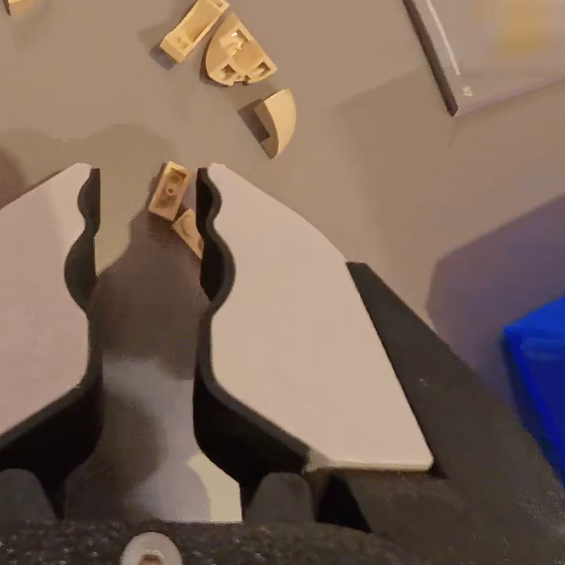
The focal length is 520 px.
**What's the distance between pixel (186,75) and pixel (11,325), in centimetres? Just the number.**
10.5

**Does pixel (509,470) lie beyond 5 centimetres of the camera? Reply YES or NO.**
YES

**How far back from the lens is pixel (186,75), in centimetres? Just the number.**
15.1

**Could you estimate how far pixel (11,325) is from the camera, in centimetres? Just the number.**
7.4

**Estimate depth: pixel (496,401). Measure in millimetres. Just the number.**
83

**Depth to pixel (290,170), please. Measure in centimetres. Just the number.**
16.6

